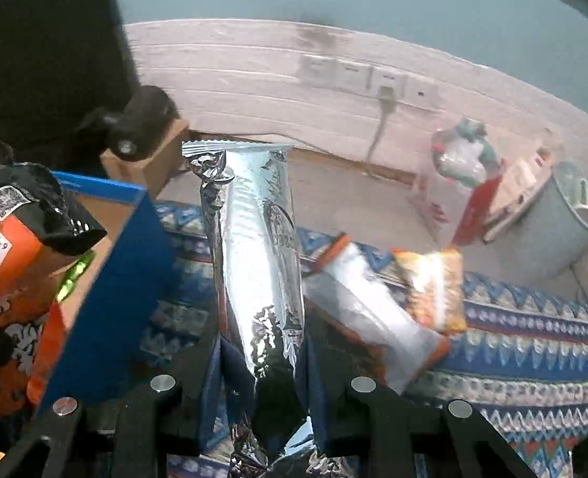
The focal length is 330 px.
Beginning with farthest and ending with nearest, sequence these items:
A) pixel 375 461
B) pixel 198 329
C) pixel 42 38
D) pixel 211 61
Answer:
pixel 211 61
pixel 42 38
pixel 198 329
pixel 375 461

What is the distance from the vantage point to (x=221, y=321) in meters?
0.10

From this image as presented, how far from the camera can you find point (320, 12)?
1.930ft

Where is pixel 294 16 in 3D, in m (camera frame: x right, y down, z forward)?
(0.012, -0.497, 0.606)

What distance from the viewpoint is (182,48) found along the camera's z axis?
28.38 inches

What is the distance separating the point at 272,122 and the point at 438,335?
0.76 meters

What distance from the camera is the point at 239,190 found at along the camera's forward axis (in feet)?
0.38

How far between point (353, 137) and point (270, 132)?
0.786 ft

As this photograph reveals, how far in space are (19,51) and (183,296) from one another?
635 mm

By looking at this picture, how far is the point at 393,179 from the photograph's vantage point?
913 millimetres

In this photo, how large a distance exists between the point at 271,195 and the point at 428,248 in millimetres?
764

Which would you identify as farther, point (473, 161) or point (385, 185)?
point (385, 185)

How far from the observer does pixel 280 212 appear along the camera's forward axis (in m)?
0.12

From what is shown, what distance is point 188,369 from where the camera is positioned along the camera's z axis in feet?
0.27

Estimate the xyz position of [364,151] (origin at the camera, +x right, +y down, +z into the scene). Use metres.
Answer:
(0.199, -0.243, 0.877)

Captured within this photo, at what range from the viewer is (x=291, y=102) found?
0.81 metres

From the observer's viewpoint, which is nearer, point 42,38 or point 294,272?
point 294,272

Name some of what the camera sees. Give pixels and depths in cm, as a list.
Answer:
- silver foil bag (255,291): 10.5 cm
